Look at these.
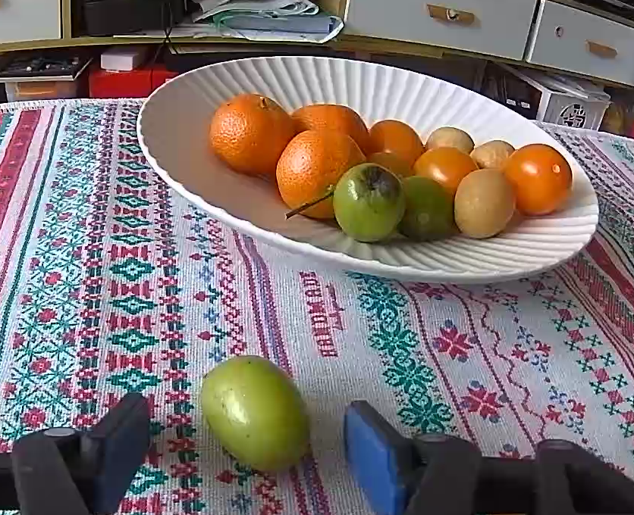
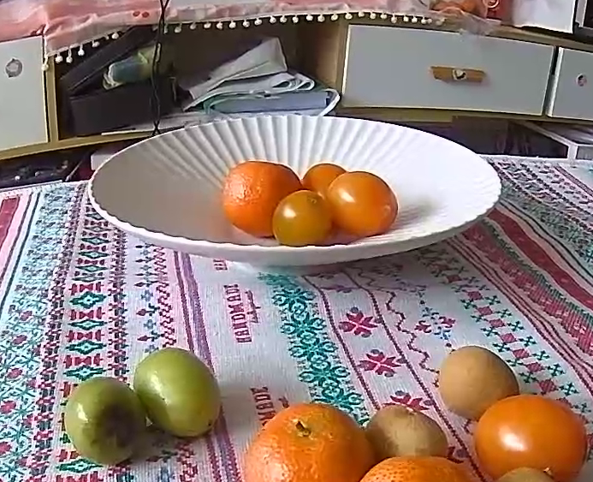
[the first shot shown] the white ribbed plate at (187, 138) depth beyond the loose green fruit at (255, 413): 8 centimeters.
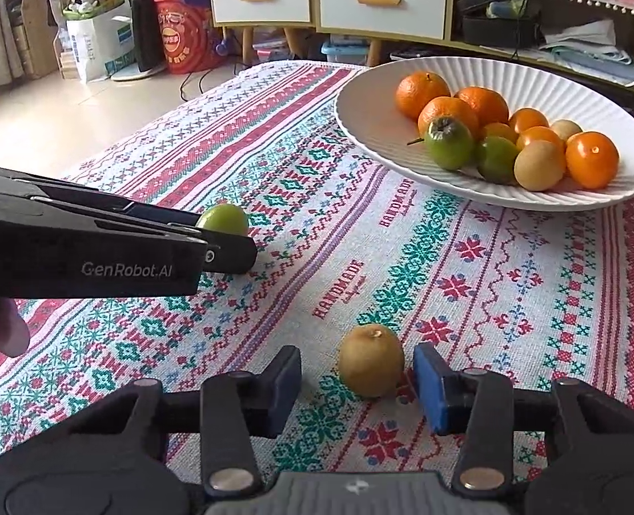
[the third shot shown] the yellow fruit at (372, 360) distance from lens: 11 centimeters.
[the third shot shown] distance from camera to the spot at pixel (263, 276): 16 centimeters.
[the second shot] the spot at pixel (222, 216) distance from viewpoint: 29 centimeters.
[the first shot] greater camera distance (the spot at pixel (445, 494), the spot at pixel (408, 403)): The spot at pixel (408, 403).
